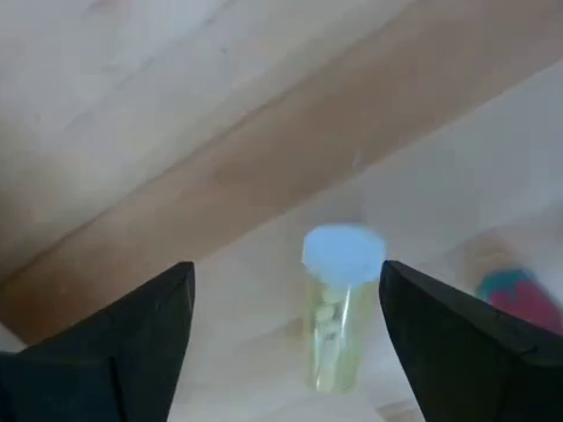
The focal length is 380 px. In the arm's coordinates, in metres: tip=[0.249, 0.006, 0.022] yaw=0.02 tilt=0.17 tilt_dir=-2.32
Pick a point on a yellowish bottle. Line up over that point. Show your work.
Yellowish bottle: at (344, 247)
Going straight down, the gripper lands at: (295, 216)
Error right in the picture: about 0.018 m
Error up in the picture: about -0.006 m
Picture right, in the arm's axes = (cos(yaw), sin(yaw)) = (cos(0.02), sin(0.02)) = (1.000, 0.020)
Picture up, in the arm's axes = (-sin(yaw), cos(yaw)) = (-0.020, 1.000)
Move = error right * picture right + error up * picture up = 0.018 * (1.000, 0.020) + (-0.006) * (-0.020, 1.000) = (0.018, -0.006) m
Target = tip + move = (0.249, 0.006) + (0.018, -0.006) = (0.267, 0.000) m
Length of the move = sqrt(0.018^2 + (-0.006)^2) = 0.019 m
Already lined up (within 0.02 m)? 0.019 < 0.02, so yes
